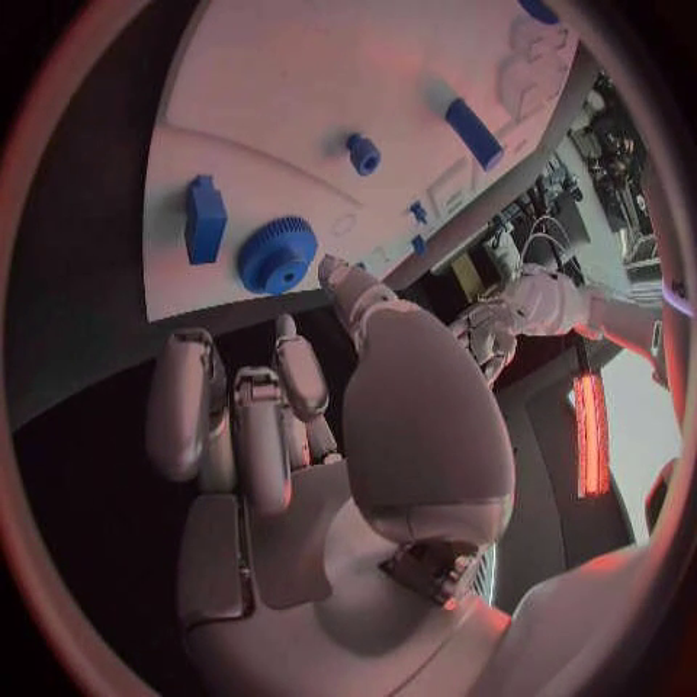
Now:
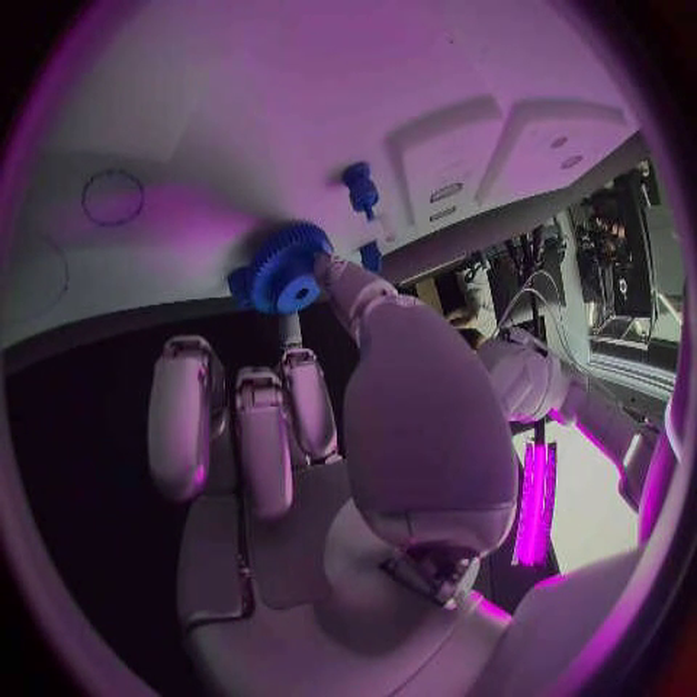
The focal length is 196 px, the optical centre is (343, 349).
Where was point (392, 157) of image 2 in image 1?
[428, 194]
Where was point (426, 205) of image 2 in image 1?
[445, 206]
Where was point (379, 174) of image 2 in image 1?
[423, 202]
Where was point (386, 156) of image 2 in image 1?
[426, 194]
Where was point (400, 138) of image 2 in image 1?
[431, 186]
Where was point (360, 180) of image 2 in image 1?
[418, 208]
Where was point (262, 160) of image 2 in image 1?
[387, 209]
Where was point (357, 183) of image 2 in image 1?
[417, 209]
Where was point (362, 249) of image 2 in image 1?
[414, 241]
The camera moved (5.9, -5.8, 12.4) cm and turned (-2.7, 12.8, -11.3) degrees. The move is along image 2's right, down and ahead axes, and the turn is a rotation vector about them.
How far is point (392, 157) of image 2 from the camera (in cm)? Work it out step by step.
Match in image 1: (428, 194)
Lens distortion: too large to triangulate
Depth ≈ 8.0 cm
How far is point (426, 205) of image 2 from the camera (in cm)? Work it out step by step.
Match in image 1: (445, 206)
Lens distortion: too large to triangulate
Depth ≈ 12.9 cm
